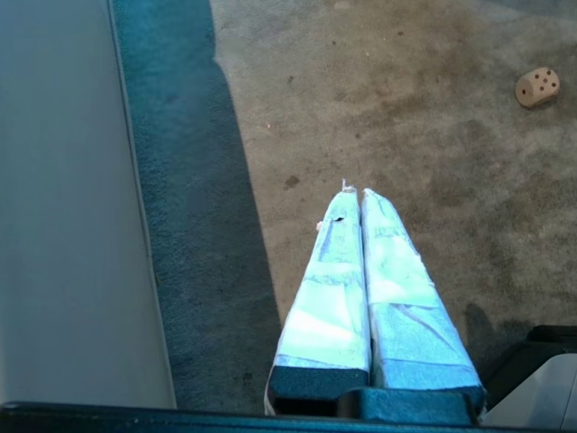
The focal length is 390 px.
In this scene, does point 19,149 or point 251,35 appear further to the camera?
point 251,35

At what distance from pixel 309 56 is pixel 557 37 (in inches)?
17.96

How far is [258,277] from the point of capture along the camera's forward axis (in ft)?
2.182

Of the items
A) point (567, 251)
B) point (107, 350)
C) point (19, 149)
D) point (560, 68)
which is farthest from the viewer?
point (560, 68)

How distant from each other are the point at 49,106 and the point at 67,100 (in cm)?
3.6

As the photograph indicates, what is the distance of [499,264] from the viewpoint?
0.624 metres

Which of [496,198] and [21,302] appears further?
[496,198]

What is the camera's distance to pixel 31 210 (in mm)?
308

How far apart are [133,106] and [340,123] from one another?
37.9cm

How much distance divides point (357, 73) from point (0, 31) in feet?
1.730

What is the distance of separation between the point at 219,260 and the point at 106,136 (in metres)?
0.281

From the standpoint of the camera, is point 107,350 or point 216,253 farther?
point 216,253

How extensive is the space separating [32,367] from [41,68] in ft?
0.850

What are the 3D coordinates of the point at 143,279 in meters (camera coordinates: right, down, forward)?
(-0.173, 0.076, 0.482)

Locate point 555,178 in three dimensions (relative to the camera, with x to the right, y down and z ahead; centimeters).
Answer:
(46.2, -6.5, 63.5)

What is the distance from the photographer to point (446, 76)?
26.94 inches

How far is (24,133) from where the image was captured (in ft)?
1.062

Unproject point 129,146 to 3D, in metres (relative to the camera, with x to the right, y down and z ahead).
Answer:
(-0.213, -0.094, 0.546)

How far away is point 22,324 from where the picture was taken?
0.887 ft

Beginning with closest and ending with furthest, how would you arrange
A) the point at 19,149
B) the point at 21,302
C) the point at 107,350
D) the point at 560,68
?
1. the point at 21,302
2. the point at 19,149
3. the point at 107,350
4. the point at 560,68

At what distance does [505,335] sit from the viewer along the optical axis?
1.986ft

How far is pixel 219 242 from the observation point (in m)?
0.681

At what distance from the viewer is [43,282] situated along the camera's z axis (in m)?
0.300
